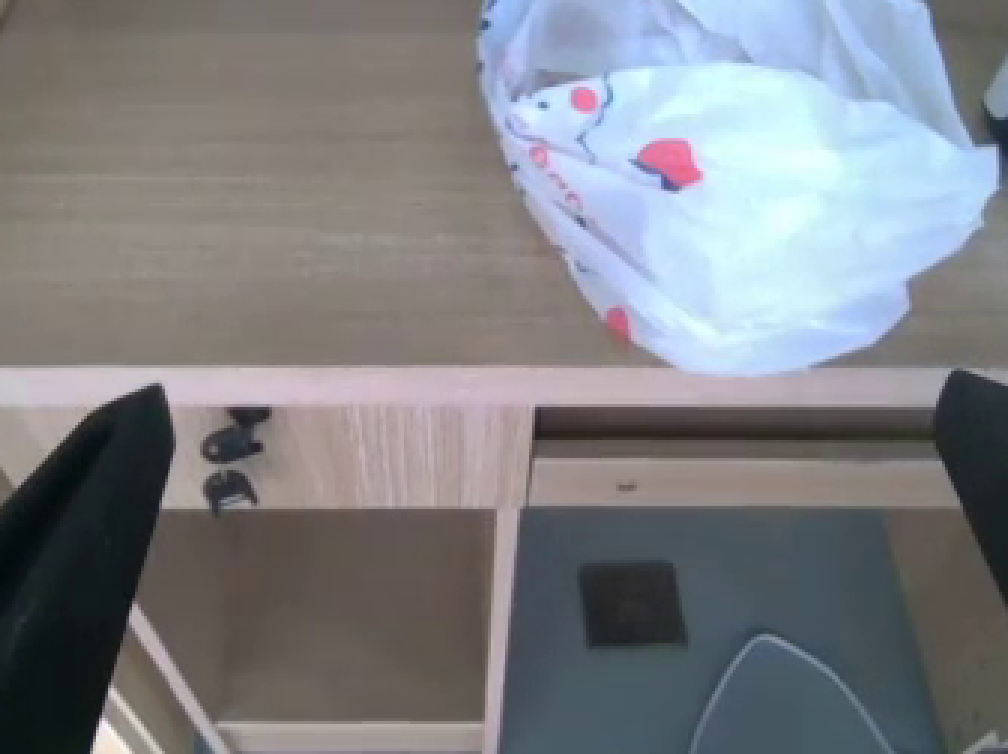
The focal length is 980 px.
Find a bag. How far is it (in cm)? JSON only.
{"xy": [752, 172], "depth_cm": 37.1}
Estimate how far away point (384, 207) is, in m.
0.503
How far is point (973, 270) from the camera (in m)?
0.486
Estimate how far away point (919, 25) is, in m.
0.509
